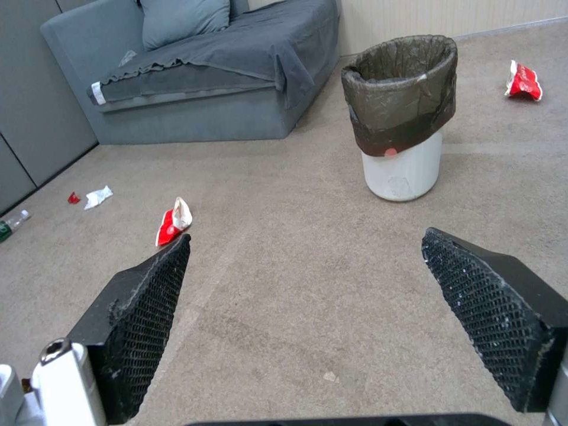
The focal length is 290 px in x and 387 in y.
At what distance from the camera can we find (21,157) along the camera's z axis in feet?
4.979

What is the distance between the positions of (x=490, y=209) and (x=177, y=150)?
126.3 cm

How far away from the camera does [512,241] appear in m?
0.580

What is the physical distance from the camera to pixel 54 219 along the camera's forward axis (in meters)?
1.228

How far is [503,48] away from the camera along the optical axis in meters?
1.204

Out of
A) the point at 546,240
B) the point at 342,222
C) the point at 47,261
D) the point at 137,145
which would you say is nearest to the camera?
the point at 546,240

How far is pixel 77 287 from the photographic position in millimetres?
855

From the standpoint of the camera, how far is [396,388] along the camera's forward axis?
0.458m

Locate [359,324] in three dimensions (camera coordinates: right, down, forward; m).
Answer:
(0.147, 0.151, 0.547)

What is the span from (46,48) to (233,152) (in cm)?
125.0

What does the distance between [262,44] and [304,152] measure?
32.7 cm

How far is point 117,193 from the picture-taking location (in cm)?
124.6

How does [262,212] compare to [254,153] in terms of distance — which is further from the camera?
[254,153]

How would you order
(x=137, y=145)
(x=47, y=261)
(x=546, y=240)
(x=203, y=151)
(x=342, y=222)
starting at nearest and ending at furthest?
(x=546, y=240) < (x=342, y=222) < (x=47, y=261) < (x=203, y=151) < (x=137, y=145)

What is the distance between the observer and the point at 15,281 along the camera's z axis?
0.970 m

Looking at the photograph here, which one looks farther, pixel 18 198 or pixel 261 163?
pixel 18 198

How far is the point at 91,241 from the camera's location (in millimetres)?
1026

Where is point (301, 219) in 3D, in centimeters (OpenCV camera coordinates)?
(5.5, 0.2, 80.7)

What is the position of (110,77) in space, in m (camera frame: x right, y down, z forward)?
(-0.858, -0.532, 1.439)

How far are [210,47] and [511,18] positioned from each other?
137.0 centimetres

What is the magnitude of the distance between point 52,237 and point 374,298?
121.5cm

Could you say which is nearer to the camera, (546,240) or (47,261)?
(546,240)

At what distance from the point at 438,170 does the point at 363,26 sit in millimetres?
1073
